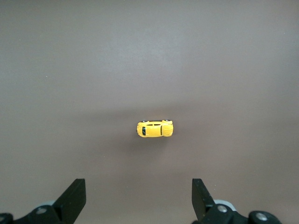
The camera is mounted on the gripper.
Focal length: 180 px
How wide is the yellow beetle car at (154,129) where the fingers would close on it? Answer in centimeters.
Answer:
4.5 cm.
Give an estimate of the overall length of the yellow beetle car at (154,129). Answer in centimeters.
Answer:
10.7 cm.
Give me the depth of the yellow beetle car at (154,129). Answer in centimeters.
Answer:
51.1 cm.
